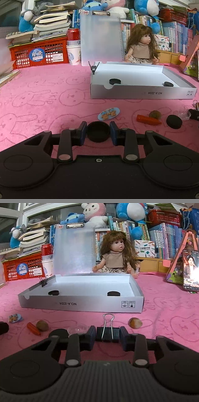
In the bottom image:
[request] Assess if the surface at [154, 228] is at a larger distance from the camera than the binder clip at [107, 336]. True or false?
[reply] True.
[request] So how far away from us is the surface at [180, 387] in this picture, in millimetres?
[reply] Approximately 31 millimetres.
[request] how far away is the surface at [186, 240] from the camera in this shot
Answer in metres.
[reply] Approximately 0.331 metres.
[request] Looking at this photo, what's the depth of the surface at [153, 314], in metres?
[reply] Approximately 0.227 metres.
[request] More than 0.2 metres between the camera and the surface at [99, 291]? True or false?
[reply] True.
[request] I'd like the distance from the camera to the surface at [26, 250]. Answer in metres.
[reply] Approximately 0.561 metres.
